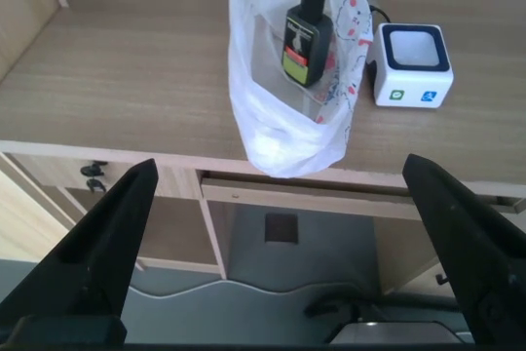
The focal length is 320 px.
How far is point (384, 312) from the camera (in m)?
0.950
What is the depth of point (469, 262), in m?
0.091
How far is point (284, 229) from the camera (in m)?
1.084
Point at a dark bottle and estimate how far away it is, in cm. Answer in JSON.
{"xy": [309, 30], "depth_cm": 40.7}
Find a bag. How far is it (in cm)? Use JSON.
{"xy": [293, 118], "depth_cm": 30.9}
